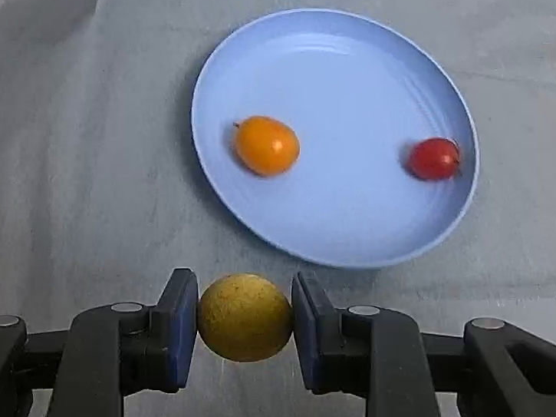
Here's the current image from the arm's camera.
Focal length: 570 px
Q: Would a gripper moving from the small yellow-green fruit at x=245, y=320 to the red cherry tomato at x=436, y=157 need to go rightward in the frame?
A: yes
Q: In the camera image, is it false that the red cherry tomato at x=436, y=157 isn't on the small yellow-green fruit at x=245, y=320's right?
A: yes
Q: Under the convention that brightness falls off with distance from the lens in a depth image, which object shows up more brightly, the red cherry tomato at x=436, y=157 or the small yellow-green fruit at x=245, y=320?
A: the small yellow-green fruit
Q: If a depth map placed the red cherry tomato at x=436, y=157 at the distance where the small yellow-green fruit at x=245, y=320 really is, would the mapped distance for the red cherry tomato at x=436, y=157 be too high or too low?
A: too low
